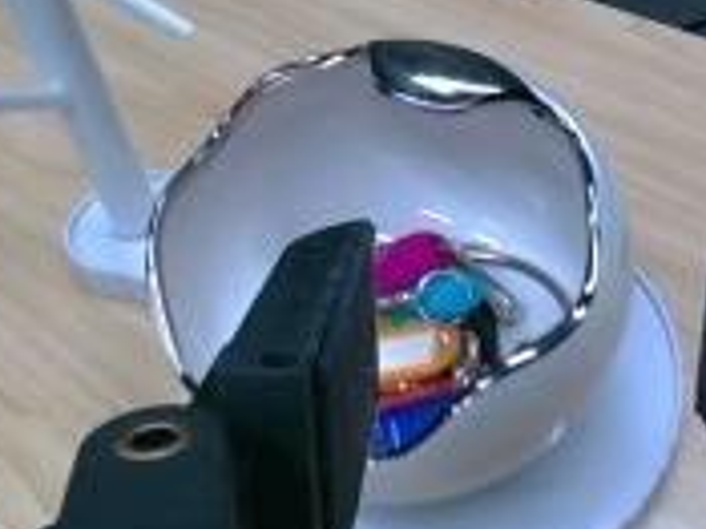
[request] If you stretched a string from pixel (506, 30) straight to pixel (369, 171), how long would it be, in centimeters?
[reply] 18.5 cm
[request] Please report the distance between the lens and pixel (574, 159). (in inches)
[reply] 9.0 in
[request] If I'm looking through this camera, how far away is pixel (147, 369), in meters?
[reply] 0.338 m
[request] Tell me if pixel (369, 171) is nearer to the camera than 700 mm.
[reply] Yes
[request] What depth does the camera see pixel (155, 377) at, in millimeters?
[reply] 334 mm
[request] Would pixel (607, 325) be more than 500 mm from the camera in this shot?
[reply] No
